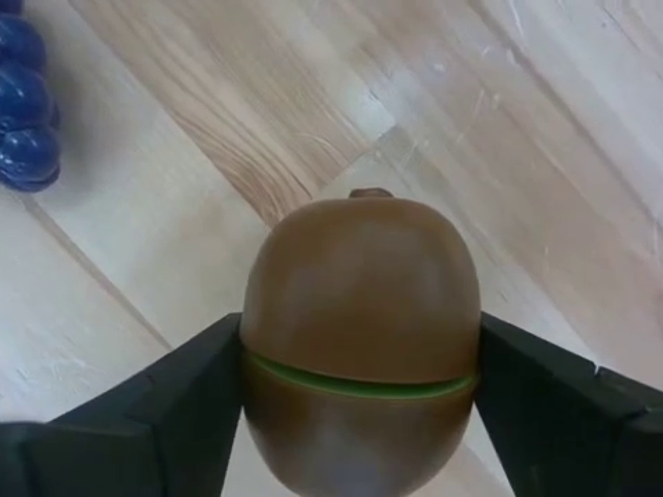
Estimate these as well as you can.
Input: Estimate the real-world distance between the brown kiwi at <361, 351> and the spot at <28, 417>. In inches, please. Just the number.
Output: 4.5
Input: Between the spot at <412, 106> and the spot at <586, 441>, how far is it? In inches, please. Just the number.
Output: 3.4
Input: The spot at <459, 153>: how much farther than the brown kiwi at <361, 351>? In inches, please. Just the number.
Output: 1.7
